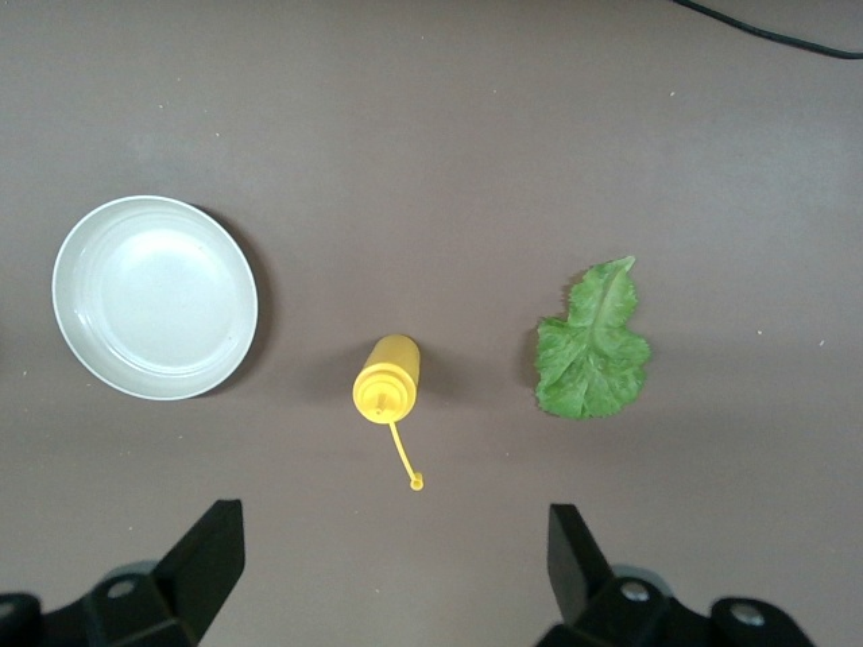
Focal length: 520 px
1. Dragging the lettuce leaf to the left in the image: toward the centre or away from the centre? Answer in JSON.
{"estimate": "toward the centre"}
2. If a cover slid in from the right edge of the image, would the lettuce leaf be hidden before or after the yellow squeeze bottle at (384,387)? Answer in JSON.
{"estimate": "before"}
